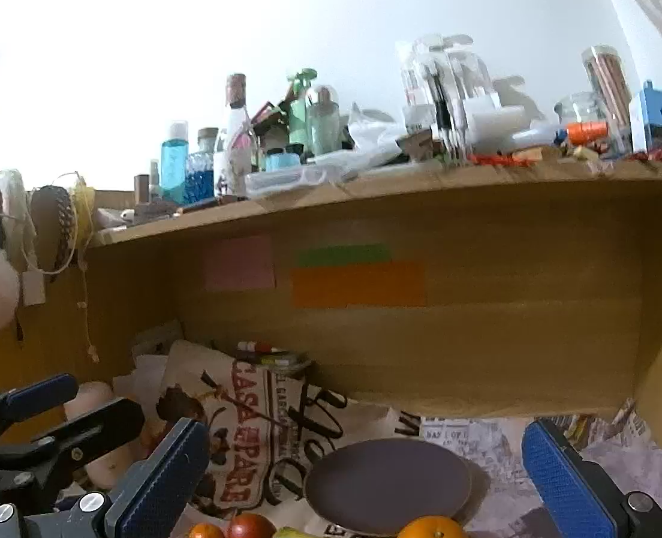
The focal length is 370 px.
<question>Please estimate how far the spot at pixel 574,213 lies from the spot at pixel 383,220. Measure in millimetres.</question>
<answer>264</answer>
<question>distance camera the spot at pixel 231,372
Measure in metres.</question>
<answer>0.484</answer>
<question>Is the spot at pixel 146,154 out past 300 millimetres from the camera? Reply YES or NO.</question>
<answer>YES</answer>
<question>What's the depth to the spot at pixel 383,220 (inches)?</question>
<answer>20.2</answer>
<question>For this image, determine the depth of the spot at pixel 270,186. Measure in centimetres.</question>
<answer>32.4</answer>
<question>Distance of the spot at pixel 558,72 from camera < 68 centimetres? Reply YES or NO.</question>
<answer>YES</answer>
